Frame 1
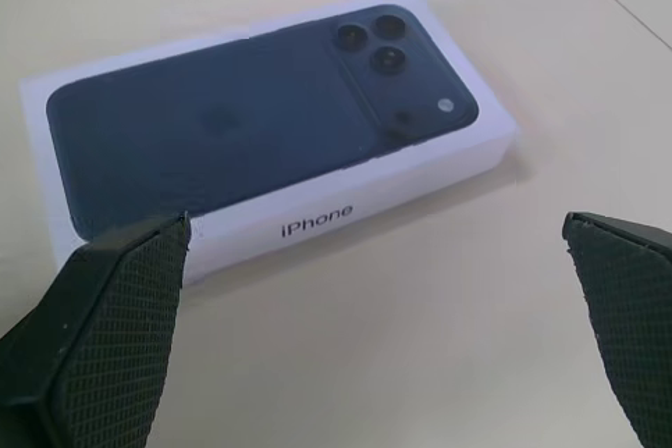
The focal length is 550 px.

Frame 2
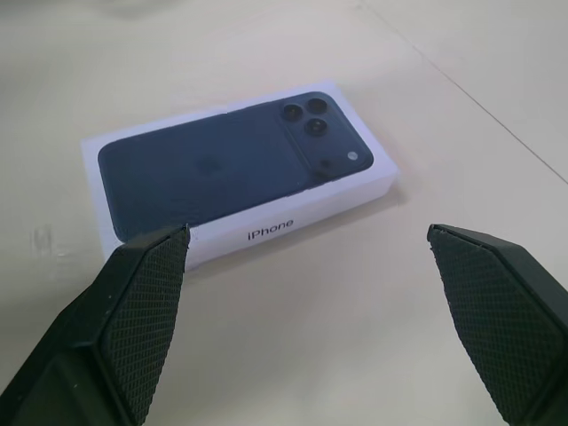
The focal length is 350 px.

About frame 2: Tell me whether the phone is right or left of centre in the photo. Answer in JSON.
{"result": "left"}

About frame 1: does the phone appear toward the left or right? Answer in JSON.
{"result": "left"}

